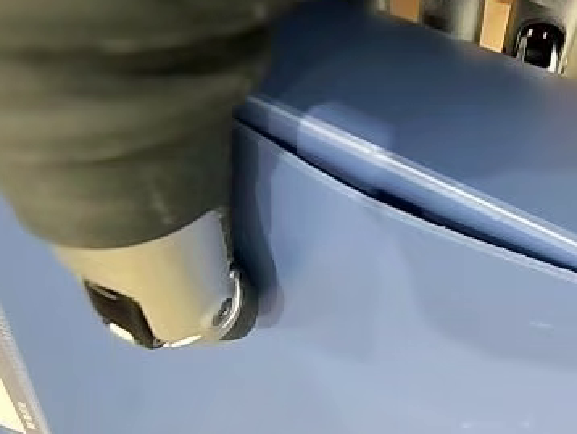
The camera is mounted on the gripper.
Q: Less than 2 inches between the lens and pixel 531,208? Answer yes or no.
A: No.
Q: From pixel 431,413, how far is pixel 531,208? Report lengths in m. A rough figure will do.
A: 0.06 metres.
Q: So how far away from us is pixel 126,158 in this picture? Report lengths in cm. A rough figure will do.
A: 7 centimetres.
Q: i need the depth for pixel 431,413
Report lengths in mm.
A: 115 millimetres.
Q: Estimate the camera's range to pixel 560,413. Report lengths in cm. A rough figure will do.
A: 10 centimetres.
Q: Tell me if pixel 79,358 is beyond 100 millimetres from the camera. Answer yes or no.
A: Yes.
